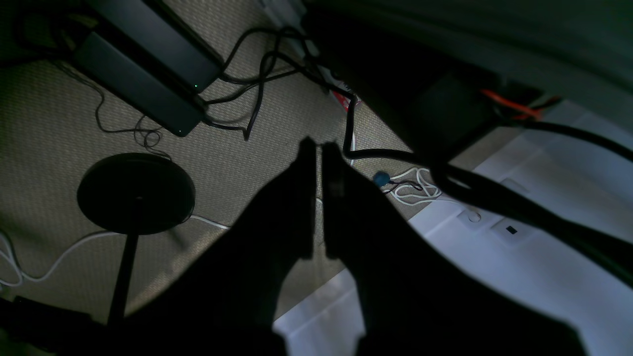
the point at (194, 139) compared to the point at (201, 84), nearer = the point at (201, 84)
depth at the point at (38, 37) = 40.9 cm
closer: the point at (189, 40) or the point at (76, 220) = the point at (189, 40)
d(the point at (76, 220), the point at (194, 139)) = 34.2 cm
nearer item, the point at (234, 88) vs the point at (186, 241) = the point at (234, 88)
